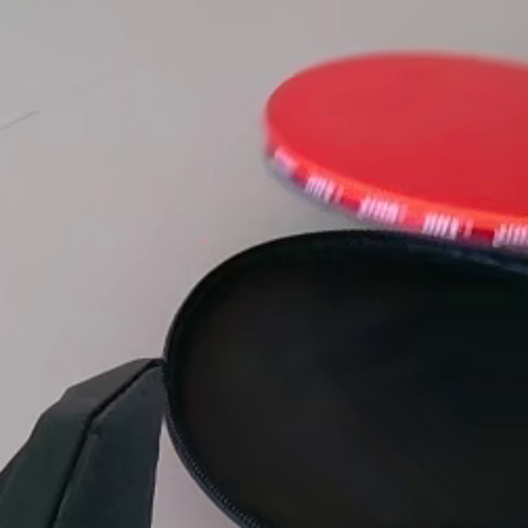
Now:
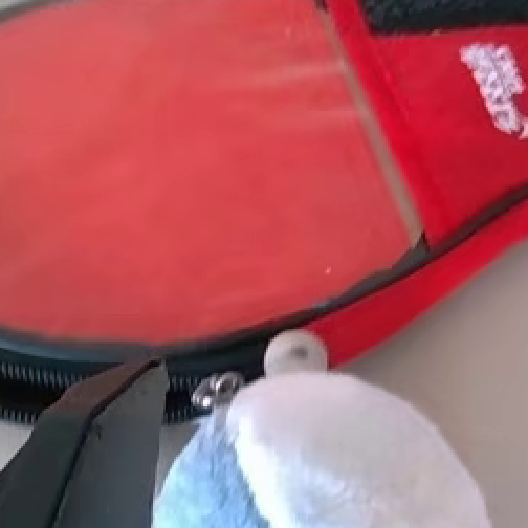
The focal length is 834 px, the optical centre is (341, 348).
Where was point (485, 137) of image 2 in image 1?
out of view
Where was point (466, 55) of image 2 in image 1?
out of view
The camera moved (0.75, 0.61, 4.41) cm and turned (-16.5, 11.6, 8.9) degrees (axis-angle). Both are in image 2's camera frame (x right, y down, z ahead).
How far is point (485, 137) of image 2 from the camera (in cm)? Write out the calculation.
Match in image 1: out of view, so can't triangulate
Depth ≈ 25.8 cm
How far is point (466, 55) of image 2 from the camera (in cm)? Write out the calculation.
Match in image 1: out of view, so can't triangulate
Depth ≈ 27.7 cm
